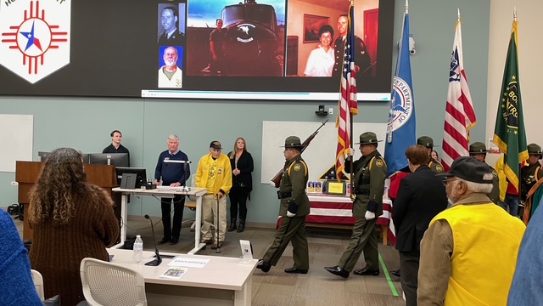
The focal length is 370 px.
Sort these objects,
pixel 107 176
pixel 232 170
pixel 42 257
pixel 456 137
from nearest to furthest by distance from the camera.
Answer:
pixel 42 257 → pixel 456 137 → pixel 107 176 → pixel 232 170

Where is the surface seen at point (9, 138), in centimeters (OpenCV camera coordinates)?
(-546, -31, 773)

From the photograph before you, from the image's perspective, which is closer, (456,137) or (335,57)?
(456,137)

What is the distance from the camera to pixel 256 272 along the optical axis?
14.4 feet

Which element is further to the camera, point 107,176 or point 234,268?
point 107,176

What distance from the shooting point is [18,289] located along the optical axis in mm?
750

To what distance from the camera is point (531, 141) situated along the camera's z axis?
253 inches

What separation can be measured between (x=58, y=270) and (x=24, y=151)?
6880 millimetres

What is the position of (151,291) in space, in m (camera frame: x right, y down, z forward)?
(-0.81, 0.93, 2.49)

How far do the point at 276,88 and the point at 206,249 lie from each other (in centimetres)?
319

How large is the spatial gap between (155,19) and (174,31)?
1.51 feet

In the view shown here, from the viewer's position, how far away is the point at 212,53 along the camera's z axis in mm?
7020

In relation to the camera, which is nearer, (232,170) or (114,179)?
(114,179)

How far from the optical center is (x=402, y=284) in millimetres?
3035

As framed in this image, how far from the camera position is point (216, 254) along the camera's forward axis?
16.5 ft

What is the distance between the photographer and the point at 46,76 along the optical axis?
7543 millimetres

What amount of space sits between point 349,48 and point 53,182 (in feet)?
12.1

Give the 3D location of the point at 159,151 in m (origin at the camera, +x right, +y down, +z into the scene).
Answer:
(-2.23, -0.03, 7.35)

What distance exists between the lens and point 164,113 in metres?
7.29

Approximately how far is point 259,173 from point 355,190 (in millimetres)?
2957

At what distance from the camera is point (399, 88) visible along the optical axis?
439 cm

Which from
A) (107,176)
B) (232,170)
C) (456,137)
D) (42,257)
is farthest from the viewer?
(232,170)

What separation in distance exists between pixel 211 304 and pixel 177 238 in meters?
3.44
